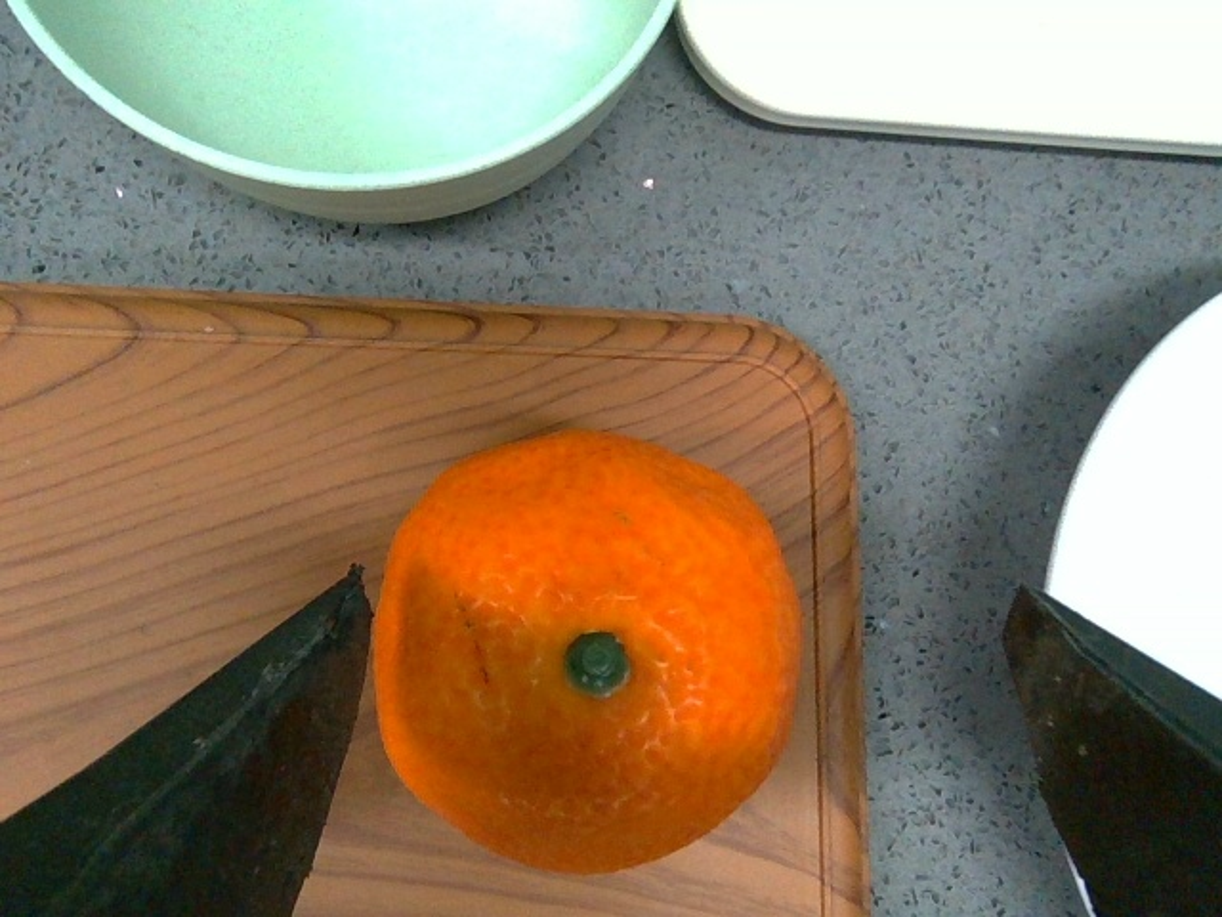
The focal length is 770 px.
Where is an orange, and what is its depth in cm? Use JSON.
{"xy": [590, 650], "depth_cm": 10.2}
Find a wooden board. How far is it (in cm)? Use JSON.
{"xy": [189, 438], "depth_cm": 17.0}
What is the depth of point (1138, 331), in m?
0.212
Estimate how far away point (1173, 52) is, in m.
0.227
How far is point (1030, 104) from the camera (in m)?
0.217
